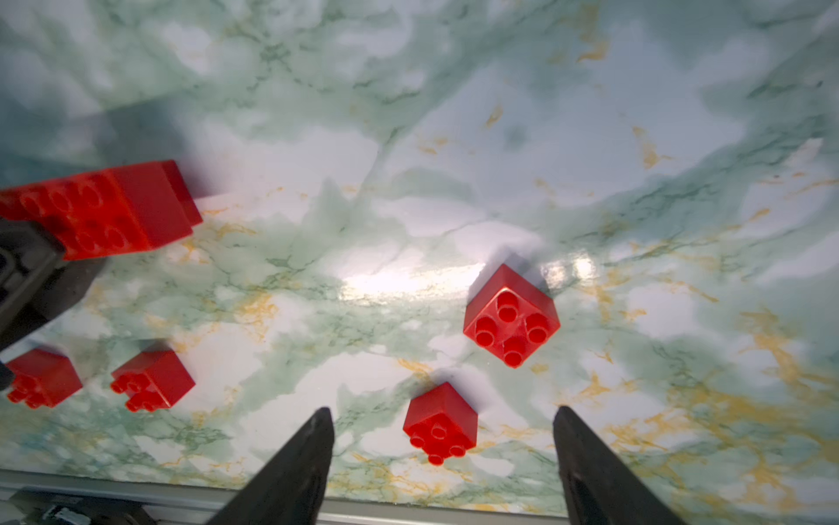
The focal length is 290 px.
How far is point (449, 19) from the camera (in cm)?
10.5
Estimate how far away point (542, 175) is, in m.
0.120
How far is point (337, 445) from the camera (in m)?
0.212
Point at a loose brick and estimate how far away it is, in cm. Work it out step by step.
Pixel: (439, 422)
Edges: (416, 447), (466, 402)
Size in the image = √((466 - 416)² + (447 - 402)²) = 67 px
Actual size ≈ 3.7 cm
Distance = focal length × actual size / size in the image = 290 × 3.7 / 67 = 16.0 cm
